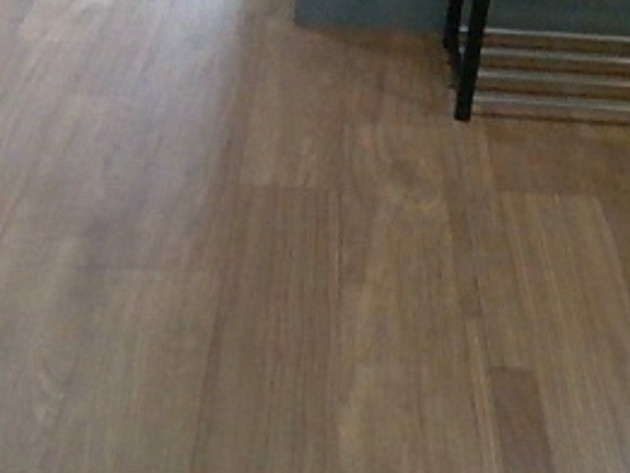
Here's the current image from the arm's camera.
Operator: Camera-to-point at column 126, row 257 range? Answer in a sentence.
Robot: It's about 87.0 cm away.
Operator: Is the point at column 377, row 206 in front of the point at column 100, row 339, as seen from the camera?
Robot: No
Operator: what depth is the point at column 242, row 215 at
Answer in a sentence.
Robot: It's roughly 92.5 cm from the lens.
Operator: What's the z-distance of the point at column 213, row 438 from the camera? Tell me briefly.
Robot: Close to 71.9 cm.
